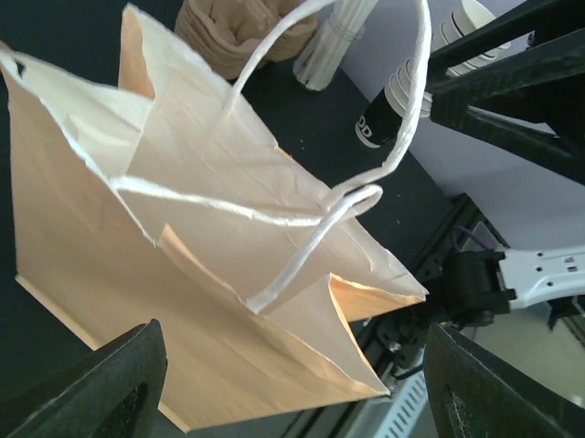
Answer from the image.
If I'm looking through this camera, how far away is the surface at <160, 304>?
Roughly 18.7 centimeters.
How far does the camera sit from the surface at <537, 196>?
Roughly 65.9 centimeters.
Which of these is closer to the viewer: the surface at <119, 272> or the surface at <1, 362>?
The surface at <119, 272>.
The surface at <281, 338> — depth?
Roughly 14.0 centimeters.
is the surface at <81, 354> nearer to camera compared to the surface at <101, 221>
Write 1 for yes and 0 for no.
0
